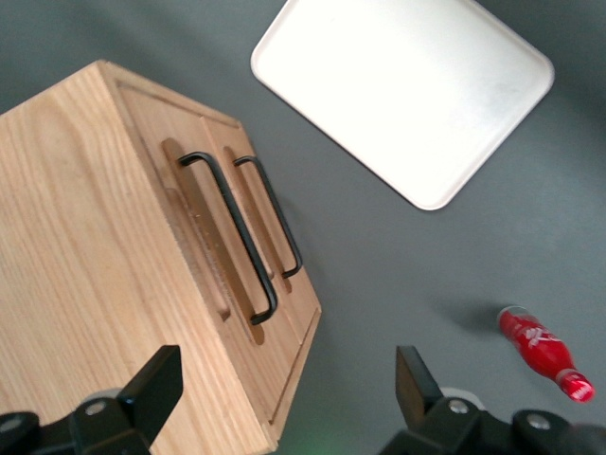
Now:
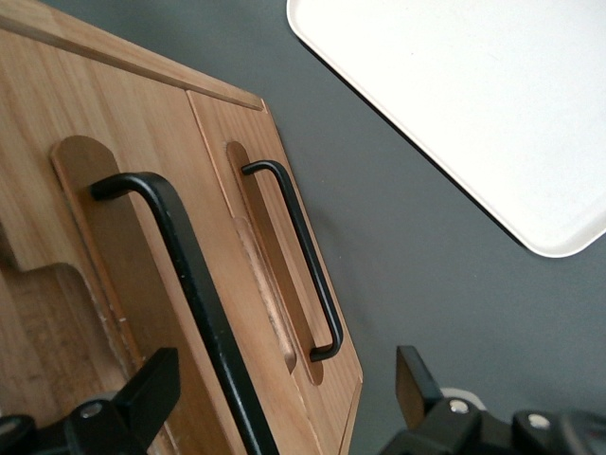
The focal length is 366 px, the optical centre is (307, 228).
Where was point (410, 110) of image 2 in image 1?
[336, 123]
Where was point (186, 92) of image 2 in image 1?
[201, 117]
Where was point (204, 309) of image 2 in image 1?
[234, 208]
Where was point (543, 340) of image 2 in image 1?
[434, 266]
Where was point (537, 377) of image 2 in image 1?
[434, 292]
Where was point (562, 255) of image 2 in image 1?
[437, 208]
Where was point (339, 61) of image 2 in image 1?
[288, 94]
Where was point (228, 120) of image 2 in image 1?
[222, 134]
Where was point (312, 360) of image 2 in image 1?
[284, 278]
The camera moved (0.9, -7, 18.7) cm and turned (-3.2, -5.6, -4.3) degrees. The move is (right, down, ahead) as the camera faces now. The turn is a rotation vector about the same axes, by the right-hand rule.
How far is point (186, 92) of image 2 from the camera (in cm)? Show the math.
Same point in image 1: (201, 117)
Lens distortion: small
Without the rotation = (201, 117) rotated by (3.2, 5.6, 4.3) degrees = (246, 91)
Shift in x = 246 − 186 = 60 px
Pixels from centre = 246 − 307 = -61 px
Depth = (focal length × move right − pixels from centre × move ahead) ÷ shift = (366 × 0.9 − (-61) × 18.7) ÷ 60 = (329.4 − (-1140.7)) ÷ 60 = 1470.1 ÷ 60 = 24.5 cm
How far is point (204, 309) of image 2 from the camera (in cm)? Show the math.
Same point in image 1: (234, 208)
Lens distortion: small
Without the rotation = (234, 208) rotated by (3.2, 5.6, 4.3) degrees = (273, 184)
Shift in y = 184 − 309 = -125 px
Pixels from centre = 184 − 228 = -44 px
Depth = (focal length × move down − pixels from centre × move ahead) ÷ shift = (366 × (-7) − (-44) × 18.7) ÷ (-125) = (-2562 − (-822.8)) ÷ (-125) = -1739.2 ÷ (-125) = 13.9 cm
